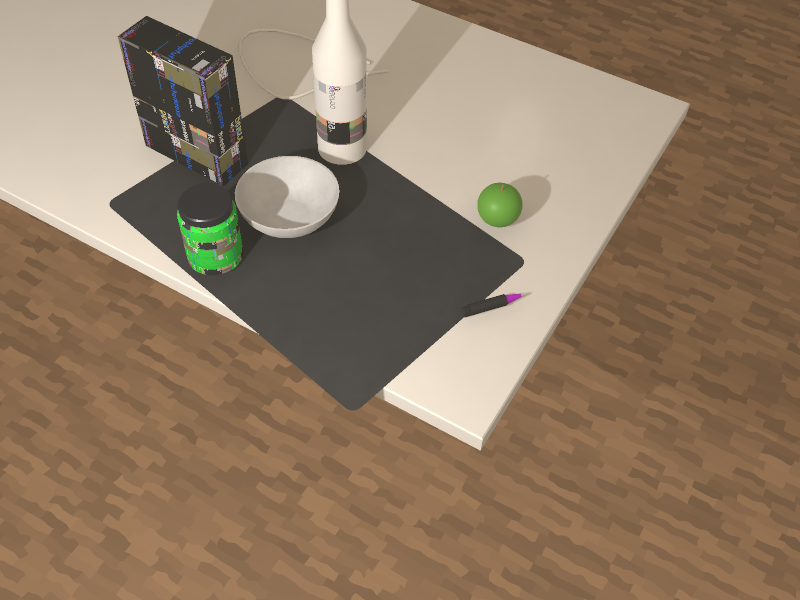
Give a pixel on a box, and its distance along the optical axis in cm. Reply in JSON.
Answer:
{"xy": [185, 99], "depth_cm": 128.6}

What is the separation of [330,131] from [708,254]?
1522mm

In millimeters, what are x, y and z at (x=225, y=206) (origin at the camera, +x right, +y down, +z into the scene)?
(-227, -122, 1208)

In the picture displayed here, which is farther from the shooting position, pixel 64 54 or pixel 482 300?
pixel 64 54

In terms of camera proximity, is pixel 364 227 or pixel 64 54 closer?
pixel 364 227

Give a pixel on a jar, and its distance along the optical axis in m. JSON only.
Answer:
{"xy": [210, 228], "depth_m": 1.206}

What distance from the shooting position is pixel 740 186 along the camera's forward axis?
2.72m

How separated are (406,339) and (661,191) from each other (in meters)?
1.70

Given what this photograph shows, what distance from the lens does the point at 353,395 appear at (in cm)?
116.7

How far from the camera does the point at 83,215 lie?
52.91 inches

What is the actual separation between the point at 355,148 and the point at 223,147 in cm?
19.9

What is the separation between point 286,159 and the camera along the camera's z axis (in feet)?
4.46

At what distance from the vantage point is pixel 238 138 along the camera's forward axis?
53.57 inches

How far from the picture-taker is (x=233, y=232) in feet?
4.06

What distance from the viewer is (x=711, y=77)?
3.03 meters

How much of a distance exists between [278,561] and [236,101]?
1077mm

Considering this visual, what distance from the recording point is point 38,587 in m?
1.94

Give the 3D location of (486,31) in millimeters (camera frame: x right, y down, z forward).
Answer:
(153, -474, 1636)

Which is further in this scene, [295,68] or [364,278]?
[295,68]
